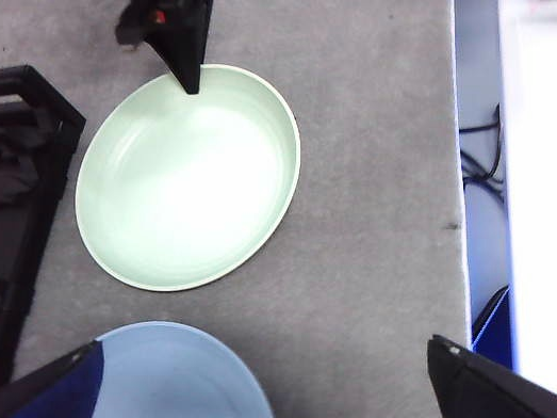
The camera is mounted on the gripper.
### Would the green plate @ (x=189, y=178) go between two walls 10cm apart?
No

